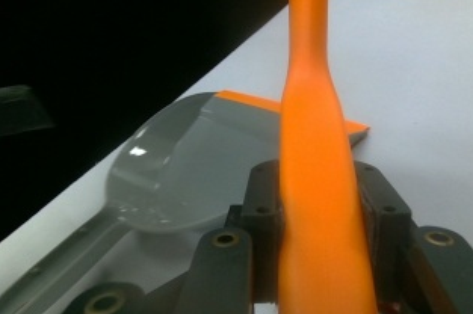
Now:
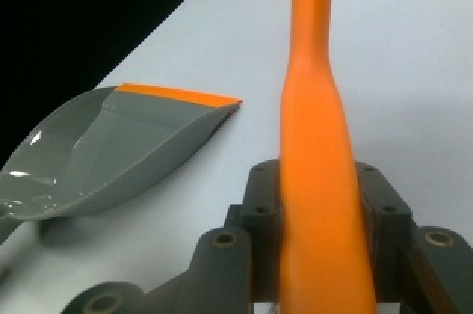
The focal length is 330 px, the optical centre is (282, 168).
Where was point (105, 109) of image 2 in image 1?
[203, 114]
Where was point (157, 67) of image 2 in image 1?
[259, 76]
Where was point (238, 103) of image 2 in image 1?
[366, 130]
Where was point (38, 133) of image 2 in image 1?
[142, 133]
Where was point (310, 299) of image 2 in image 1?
moved
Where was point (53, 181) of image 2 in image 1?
[156, 186]
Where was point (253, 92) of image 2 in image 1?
[383, 119]
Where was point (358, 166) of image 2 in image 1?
on the gripper
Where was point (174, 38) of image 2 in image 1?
[276, 48]
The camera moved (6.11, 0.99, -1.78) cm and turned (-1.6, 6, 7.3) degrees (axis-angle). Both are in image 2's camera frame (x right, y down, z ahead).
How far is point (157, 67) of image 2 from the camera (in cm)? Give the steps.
Same point in image 1: (259, 76)
Lens distortion: small
With the camera's turn undone = (259, 76) rotated by (1.6, -6, -7.3) degrees = (211, 71)
Parallax in x = 211 - 157 = 54 px
Pixels from centre = 211 - 282 = -71 px
Depth = (focal length * move right - pixels from centre * move ahead) / parallax = (330 * 6.11 - (-71) * (-1.78)) / 54 = (2016.3 - 126.38) / 54 = 1889.92 / 54 = 35.0 cm
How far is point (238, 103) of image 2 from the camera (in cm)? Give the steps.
Same point in image 1: (366, 130)
Lens distortion: small
With the camera's turn undone = (366, 130) rotated by (1.6, -6, -7.3) degrees = (324, 113)
Parallax in x = 324 - 238 = 86 px
Pixels from centre = 324 - 282 = 42 px
Depth = (focal length * move right - pixels from centre * move ahead) / parallax = (330 * 6.11 - 42 * (-1.78)) / 86 = (2016.3 - (-74.76)) / 86 = 2091.06 / 86 = 24.3 cm
